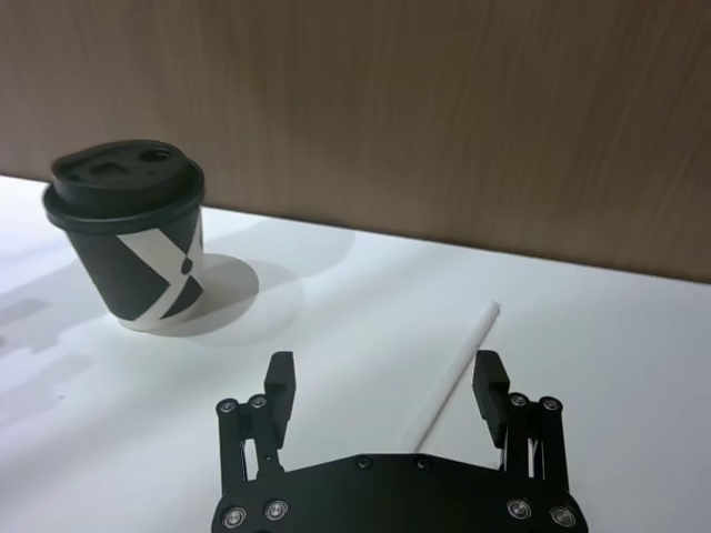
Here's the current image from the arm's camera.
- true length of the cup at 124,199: 12 cm
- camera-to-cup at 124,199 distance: 23 cm
